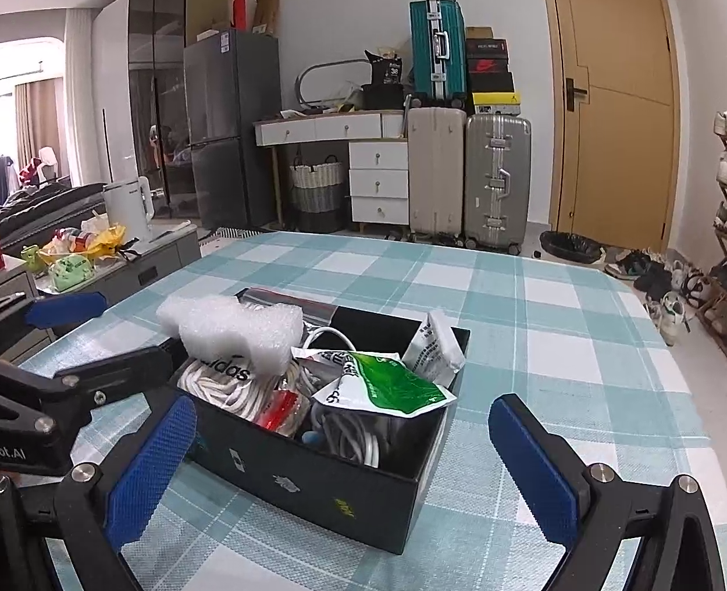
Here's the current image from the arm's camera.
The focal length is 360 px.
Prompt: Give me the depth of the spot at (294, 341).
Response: The distance between the lens and the spot at (294, 341) is 19.4 centimeters.

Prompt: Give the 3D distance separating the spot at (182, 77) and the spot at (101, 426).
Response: The actual distance between the spot at (182, 77) and the spot at (101, 426) is close to 277.0 centimeters.

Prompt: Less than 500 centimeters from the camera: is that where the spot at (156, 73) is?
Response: Yes

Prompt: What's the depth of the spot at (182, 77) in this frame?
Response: The distance between the lens and the spot at (182, 77) is 205.2 centimeters.

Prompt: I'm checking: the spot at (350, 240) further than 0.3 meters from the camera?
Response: Yes

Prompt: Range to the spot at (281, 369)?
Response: The spot at (281, 369) is at a depth of 18.6 centimeters.

